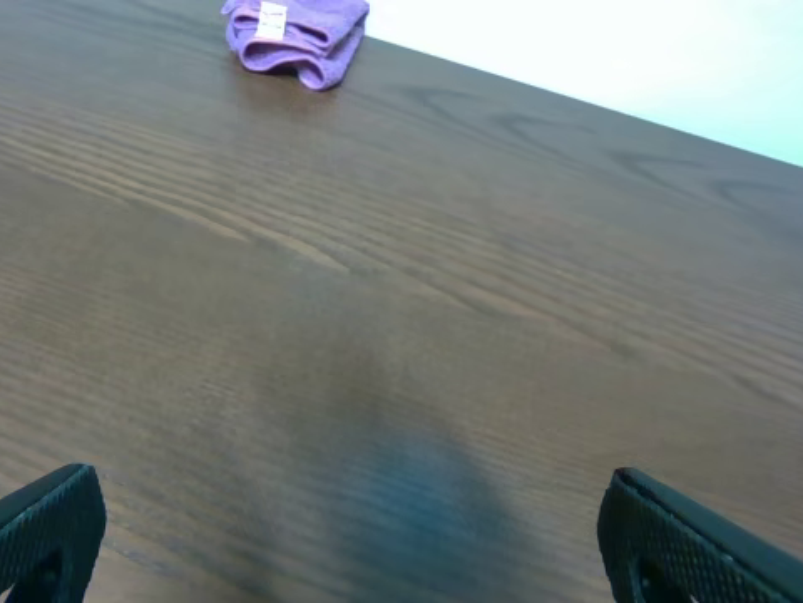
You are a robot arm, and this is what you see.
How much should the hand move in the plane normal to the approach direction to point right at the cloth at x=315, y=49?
0.026 meters left, 0.063 meters up
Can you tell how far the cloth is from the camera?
around 0.438 meters
